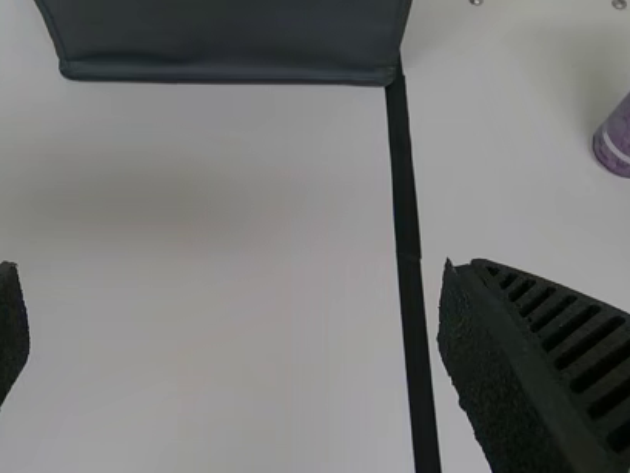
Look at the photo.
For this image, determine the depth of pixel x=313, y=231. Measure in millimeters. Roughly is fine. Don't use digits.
four hundred seventy-eight millimetres
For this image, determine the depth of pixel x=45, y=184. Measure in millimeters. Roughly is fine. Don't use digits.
four hundred seventy-nine millimetres
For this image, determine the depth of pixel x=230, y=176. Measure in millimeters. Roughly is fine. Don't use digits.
four hundred ninety-four millimetres
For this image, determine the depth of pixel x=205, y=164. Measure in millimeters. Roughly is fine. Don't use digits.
four hundred ninety-seven millimetres
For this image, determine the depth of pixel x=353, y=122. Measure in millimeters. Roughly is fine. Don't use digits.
five hundred twenty-four millimetres
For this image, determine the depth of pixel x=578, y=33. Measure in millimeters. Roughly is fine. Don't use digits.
five hundred eighty-six millimetres
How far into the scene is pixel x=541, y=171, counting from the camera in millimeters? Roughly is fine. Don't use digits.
five hundred seventeen millimetres
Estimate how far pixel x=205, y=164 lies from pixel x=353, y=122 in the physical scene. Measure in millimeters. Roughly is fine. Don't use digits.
one hundred thirty-two millimetres
